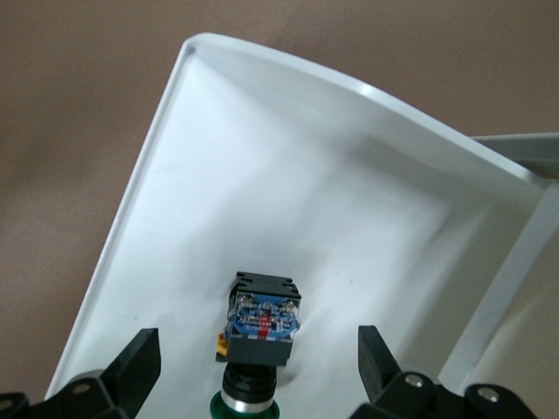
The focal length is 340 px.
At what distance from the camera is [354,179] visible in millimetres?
192

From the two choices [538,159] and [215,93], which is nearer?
[538,159]

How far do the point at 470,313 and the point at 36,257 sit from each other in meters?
0.30

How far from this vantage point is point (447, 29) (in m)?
0.26

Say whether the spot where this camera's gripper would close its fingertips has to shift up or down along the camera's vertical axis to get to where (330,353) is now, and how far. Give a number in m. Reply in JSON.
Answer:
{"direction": "down", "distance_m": 0.030}

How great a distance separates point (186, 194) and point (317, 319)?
108 millimetres

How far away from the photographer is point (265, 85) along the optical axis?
0.17 metres

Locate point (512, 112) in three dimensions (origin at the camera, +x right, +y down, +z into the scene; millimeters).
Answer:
(195, -84, 283)

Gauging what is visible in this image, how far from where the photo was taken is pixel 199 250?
18.8 cm

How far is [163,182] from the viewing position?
17.8cm

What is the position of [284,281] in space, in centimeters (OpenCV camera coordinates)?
(0.2, 4.0, 19.1)

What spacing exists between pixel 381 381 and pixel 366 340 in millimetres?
22

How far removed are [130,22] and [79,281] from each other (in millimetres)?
192

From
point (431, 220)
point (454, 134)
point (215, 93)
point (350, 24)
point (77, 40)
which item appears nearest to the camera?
point (454, 134)

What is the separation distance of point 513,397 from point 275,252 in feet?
0.41

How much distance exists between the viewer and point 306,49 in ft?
0.82

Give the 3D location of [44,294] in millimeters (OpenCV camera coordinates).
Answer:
(-180, 64, 255)

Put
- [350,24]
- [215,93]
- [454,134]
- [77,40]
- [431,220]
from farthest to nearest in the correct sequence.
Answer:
1. [350,24]
2. [77,40]
3. [431,220]
4. [215,93]
5. [454,134]

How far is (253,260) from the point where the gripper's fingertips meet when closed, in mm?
44

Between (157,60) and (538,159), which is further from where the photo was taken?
(157,60)

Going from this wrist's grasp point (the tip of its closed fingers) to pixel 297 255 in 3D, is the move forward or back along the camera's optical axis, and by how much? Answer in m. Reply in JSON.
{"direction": "forward", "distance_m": 0.033}

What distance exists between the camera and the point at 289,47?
9.71 inches

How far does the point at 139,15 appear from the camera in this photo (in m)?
0.23

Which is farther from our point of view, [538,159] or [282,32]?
[282,32]

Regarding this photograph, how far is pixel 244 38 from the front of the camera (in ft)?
0.79

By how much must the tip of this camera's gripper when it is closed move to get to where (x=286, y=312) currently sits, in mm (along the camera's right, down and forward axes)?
(13, -8, 8)

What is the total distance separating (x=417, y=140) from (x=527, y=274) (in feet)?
0.23
